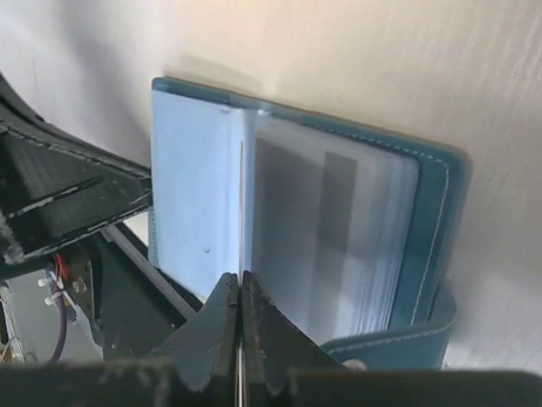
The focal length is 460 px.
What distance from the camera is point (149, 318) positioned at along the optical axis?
30.4 cm

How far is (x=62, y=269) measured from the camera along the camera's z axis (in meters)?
0.403

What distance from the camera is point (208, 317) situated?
101mm

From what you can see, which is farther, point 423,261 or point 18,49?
point 18,49

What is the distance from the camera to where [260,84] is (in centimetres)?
18.5

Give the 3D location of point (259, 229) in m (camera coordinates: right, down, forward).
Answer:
(-0.005, 0.011, 0.190)

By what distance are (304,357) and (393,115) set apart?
0.090 meters

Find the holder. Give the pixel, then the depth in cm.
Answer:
(444, 212), 13.4 cm

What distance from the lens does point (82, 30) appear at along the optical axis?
290mm

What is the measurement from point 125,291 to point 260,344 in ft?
0.862

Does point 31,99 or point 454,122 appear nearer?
point 454,122

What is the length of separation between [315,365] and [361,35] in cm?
10.9

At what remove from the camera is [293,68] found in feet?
0.560

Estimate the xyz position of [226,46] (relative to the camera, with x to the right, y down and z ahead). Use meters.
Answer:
(-0.019, -0.066, 0.194)

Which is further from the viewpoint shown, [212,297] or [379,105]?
[379,105]

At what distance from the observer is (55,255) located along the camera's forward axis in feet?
1.326

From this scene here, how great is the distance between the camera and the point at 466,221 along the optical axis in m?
0.133

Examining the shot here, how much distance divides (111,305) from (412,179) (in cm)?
29.1
